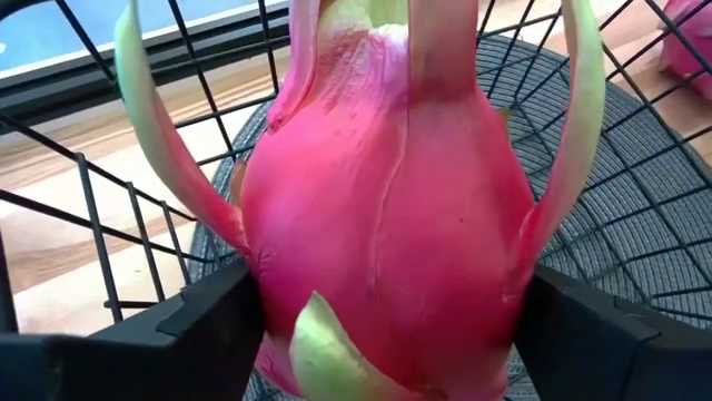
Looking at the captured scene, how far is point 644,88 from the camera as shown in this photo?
0.287 m

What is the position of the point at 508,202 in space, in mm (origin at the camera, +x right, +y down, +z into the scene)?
(33, 0, 78)

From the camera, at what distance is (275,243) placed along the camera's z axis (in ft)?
0.258

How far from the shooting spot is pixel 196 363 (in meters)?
0.062

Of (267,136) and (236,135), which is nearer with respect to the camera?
(267,136)

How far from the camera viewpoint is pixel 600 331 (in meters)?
0.067

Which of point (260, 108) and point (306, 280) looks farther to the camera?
point (260, 108)

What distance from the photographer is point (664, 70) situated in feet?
0.971

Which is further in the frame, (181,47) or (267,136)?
(181,47)

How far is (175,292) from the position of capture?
19.7 centimetres

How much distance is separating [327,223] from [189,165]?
34 mm

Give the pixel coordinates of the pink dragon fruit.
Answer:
(383, 212)

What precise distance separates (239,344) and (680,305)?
27.6 cm

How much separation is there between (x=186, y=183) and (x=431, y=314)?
0.060 meters

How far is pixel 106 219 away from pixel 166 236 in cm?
3.6

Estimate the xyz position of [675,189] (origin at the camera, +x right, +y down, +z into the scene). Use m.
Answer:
(0.228, -0.010, 0.256)

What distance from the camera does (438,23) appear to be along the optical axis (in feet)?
0.225

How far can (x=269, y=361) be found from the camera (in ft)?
0.318

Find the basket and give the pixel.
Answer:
[100, 212]
